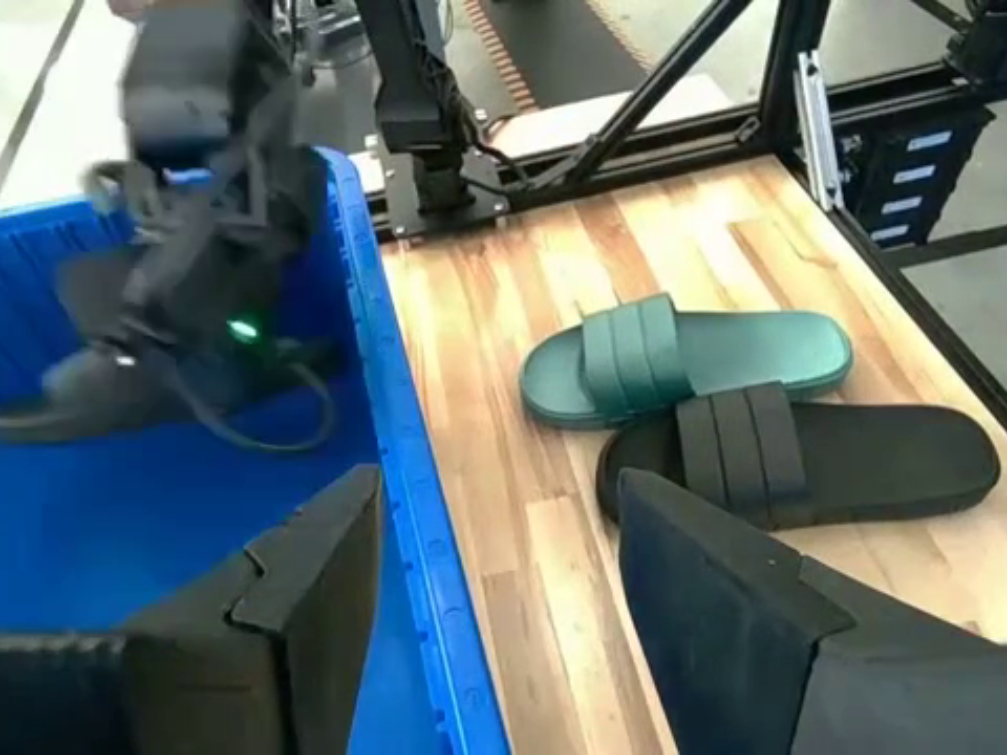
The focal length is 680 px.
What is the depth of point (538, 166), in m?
0.767
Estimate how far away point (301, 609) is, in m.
0.062
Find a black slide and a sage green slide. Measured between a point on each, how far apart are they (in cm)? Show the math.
Black slide: at (796, 464), depth: about 44.5 cm
Sage green slide: at (647, 355), depth: about 51.2 cm
Offset across the image: about 10.9 cm
Depth offset = 51.2 - 44.5 = 6.7 cm
Distance = sqrt(offset across the image^2 + depth offset^2) = sqrt(10.9^2 + 6.7^2) = 12.8 cm
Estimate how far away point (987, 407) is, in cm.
51.1
